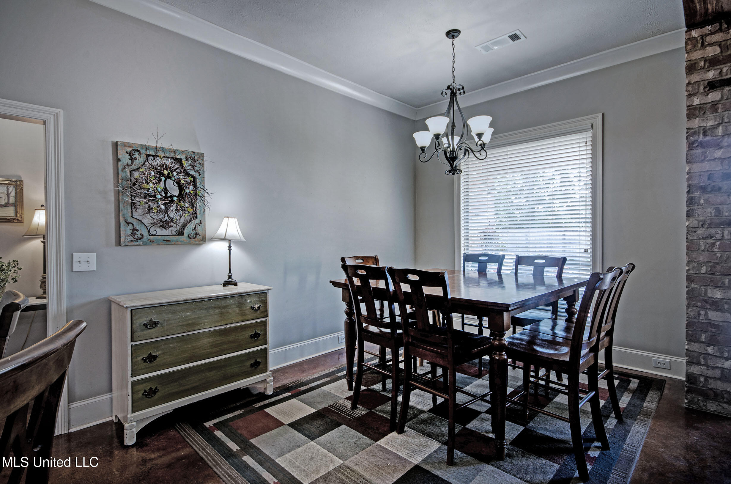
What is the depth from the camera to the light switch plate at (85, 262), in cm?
229.4
